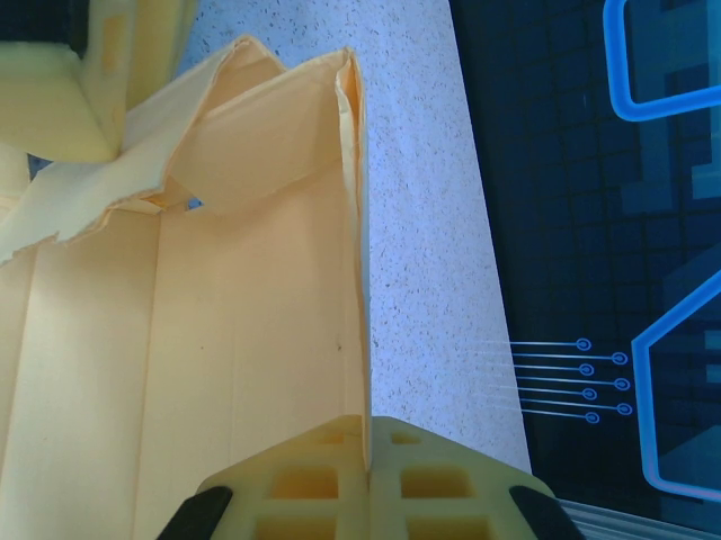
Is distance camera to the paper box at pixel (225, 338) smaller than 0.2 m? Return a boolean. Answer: true
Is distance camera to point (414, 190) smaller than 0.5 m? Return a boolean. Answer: true
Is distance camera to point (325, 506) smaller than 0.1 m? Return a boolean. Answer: true
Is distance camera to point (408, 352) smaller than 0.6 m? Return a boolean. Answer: true
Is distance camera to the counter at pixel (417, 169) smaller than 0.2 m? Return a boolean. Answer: false
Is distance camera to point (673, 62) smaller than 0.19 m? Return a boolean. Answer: false
